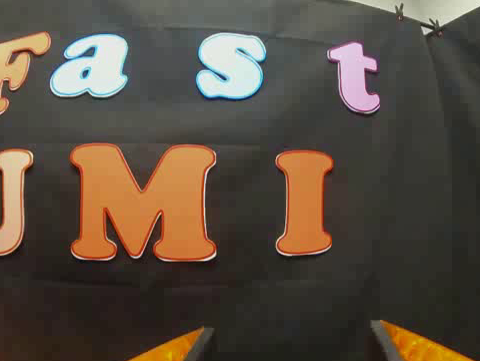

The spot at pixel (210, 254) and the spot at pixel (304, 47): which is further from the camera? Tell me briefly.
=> I think the spot at pixel (304, 47).
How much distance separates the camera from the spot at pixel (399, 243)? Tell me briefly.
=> Its depth is about 88.4 centimetres.
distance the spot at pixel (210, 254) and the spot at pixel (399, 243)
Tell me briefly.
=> Around 56.2 centimetres.
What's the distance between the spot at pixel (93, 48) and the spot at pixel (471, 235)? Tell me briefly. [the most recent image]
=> Straight line: 139.5 centimetres.
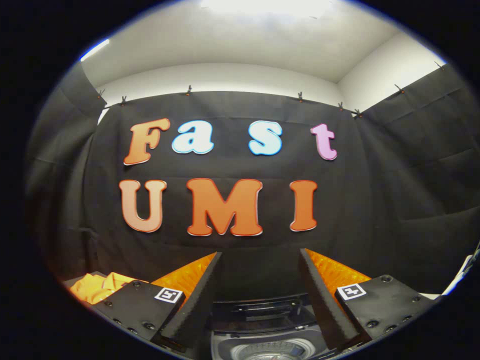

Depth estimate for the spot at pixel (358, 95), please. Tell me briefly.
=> Roughly 145.9 centimetres.
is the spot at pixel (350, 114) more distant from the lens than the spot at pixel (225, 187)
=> Yes.
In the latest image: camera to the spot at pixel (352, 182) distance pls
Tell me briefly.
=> The spot at pixel (352, 182) sits about 89.2 centimetres away.
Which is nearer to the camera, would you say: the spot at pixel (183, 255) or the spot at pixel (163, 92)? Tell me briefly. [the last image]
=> The spot at pixel (183, 255), by the look of it.
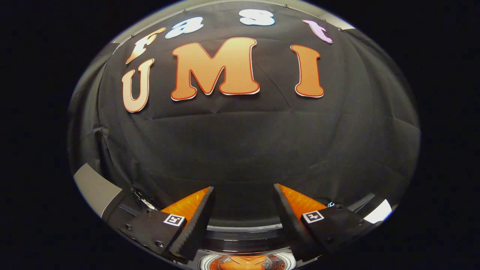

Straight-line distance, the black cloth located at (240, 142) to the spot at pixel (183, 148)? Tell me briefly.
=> roughly 26.1 centimetres
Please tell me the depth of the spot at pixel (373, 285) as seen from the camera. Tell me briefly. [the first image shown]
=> The spot at pixel (373, 285) sits about 85.3 centimetres away.
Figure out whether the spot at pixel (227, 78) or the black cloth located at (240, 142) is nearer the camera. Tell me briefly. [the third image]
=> The spot at pixel (227, 78) is closer.
